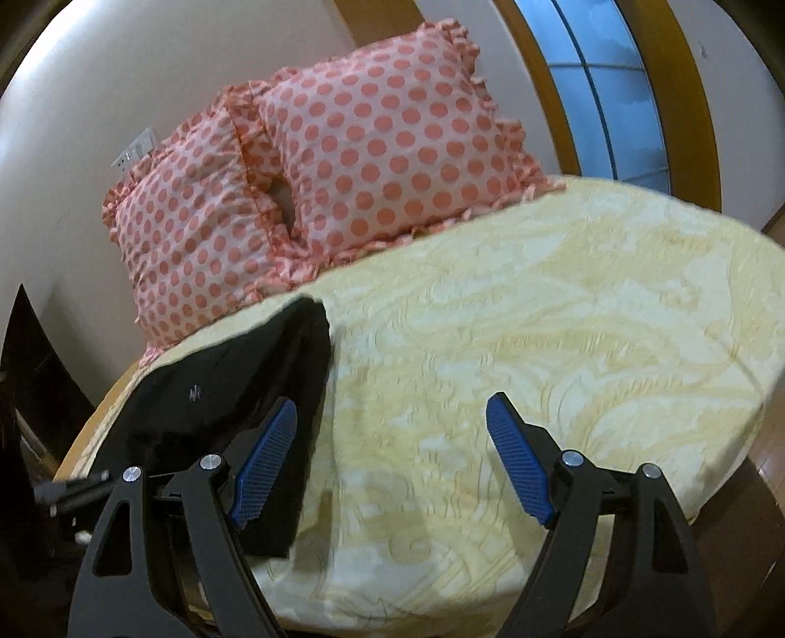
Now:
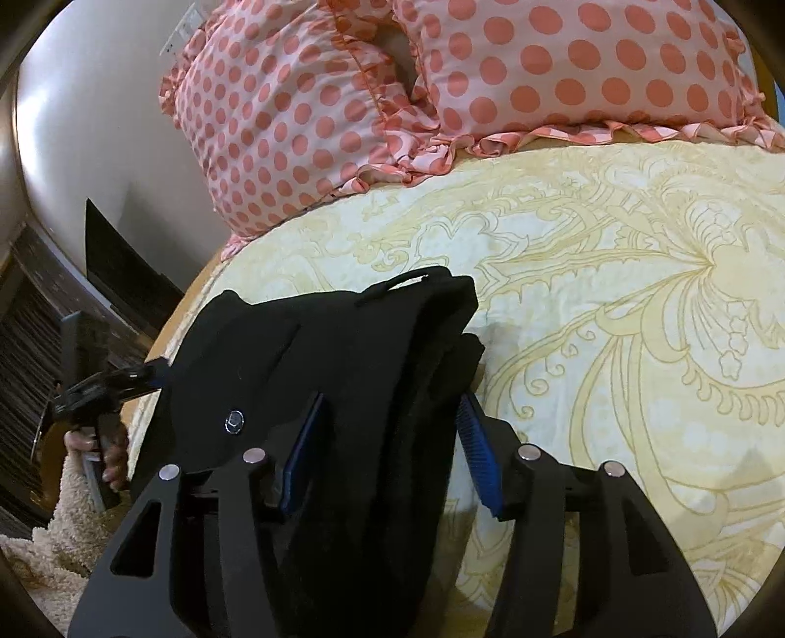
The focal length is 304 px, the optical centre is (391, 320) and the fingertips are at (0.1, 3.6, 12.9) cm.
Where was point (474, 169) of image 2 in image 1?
[329, 275]
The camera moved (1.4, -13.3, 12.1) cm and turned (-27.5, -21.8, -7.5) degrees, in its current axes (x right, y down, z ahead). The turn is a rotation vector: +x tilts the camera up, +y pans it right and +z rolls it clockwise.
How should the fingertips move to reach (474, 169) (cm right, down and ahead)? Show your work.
In image 1: (329, 275)
Lens distortion: too large to triangulate
Estimated depth: about 25.0 cm
Right of the camera: about 7.7 cm
Down from the camera: about -14.0 cm
Offset = (right, down, depth) - fingertips = (7.7, -14.0, 25.0) - (0.1, 3.6, 12.9) = (7.6, -17.6, 12.1) cm
Between the fingers? no
